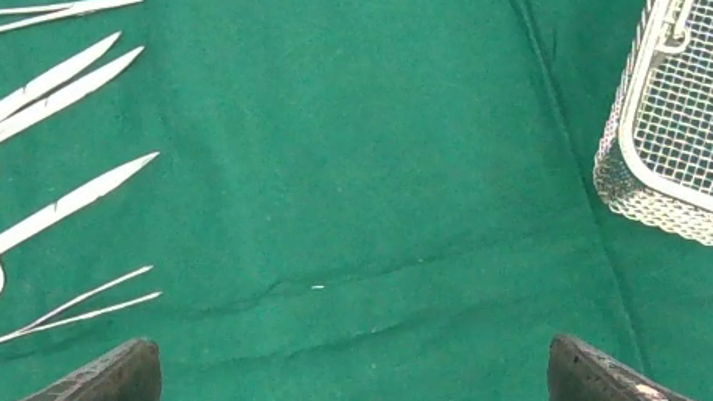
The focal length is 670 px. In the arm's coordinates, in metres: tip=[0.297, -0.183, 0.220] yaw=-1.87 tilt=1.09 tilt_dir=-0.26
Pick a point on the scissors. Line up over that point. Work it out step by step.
Scissors: pixel (59, 11)
Going straight down, the gripper lands at: (385, 386)
Error right in the picture ~ -0.190 m
Error up in the picture ~ 0.219 m
Picture right, in the arm's axes = (cos(yaw), sin(yaw)) = (cos(-1.87), sin(-1.87)) = (-0.295, -0.956)
Picture up, in the arm's axes = (-sin(yaw), cos(yaw)) = (0.956, -0.295)
Move = error right * picture right + error up * picture up = -0.190 * (-0.295, -0.956) + 0.219 * (0.956, -0.295) = (0.265, 0.117) m
New position = tip + move = (0.297, -0.183) + (0.265, 0.117) = (0.562, -0.066) m
Length of the move = sqrt(0.265**2 + 0.117**2) = 0.290 m
Lined up to begin with (within 0.02 m)? 0.290 >= 0.02, so no
